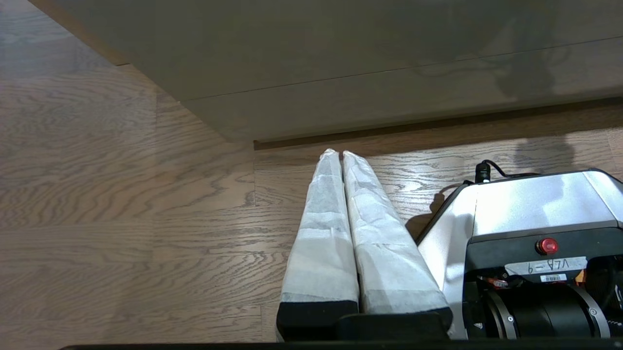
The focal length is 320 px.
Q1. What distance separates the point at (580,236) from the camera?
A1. Maybe 0.55m.

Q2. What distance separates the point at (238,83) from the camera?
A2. Maybe 0.53m.

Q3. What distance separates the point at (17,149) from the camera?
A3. Maybe 1.03m.

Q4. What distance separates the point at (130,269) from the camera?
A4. Maybe 0.91m.

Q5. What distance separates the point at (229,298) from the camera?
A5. Maybe 0.86m.

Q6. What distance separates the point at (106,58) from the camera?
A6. Maybe 1.04m.

